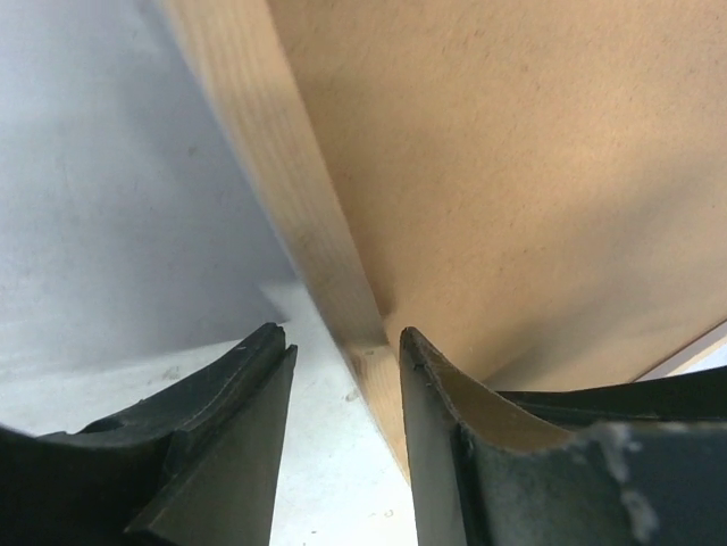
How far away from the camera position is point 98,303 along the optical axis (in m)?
0.12

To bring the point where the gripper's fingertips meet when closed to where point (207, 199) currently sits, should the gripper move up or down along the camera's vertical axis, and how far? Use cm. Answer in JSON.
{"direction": "up", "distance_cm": 3.6}

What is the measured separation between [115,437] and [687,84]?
0.642 feet

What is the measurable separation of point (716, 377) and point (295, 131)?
0.16 m

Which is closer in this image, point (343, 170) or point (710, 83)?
point (343, 170)

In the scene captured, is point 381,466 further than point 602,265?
Yes

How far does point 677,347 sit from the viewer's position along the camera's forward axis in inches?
13.31

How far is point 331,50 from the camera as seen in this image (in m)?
0.10

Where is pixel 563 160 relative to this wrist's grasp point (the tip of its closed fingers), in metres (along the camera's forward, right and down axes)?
(0.013, 0.073, -0.056)

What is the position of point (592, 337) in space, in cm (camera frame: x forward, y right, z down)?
(26.1, 12.2, 3.4)

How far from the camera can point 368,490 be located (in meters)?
0.27

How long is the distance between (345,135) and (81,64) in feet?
0.18

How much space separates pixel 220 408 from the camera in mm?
83

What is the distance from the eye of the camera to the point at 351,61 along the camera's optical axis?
0.356 ft

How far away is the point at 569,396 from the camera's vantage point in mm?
198

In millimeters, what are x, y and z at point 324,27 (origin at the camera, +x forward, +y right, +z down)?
(101, -8, -50)

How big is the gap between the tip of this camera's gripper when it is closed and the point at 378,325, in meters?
0.02

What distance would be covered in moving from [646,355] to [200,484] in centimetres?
32.6

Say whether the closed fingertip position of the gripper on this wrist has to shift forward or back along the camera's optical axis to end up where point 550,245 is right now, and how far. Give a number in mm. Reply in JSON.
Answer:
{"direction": "forward", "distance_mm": 39}

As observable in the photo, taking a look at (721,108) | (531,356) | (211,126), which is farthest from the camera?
(531,356)

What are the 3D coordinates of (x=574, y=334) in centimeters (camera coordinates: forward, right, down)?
(24.7, 10.6, 3.1)

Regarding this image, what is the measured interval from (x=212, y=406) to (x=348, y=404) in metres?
0.12

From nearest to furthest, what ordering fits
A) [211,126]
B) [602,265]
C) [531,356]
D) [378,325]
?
[211,126] → [378,325] → [602,265] → [531,356]

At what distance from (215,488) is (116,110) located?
7.3 cm

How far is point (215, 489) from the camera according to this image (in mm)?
74

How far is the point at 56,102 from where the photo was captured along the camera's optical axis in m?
0.09

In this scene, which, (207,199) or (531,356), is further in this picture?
(531,356)
